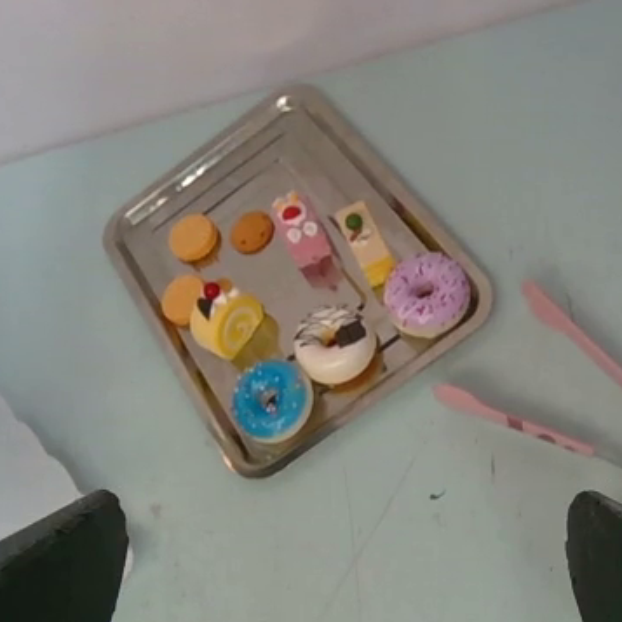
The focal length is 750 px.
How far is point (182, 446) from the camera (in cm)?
64.7
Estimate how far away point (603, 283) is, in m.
0.581
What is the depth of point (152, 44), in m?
0.717
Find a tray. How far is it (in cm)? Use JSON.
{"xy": [291, 148], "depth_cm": 72.5}
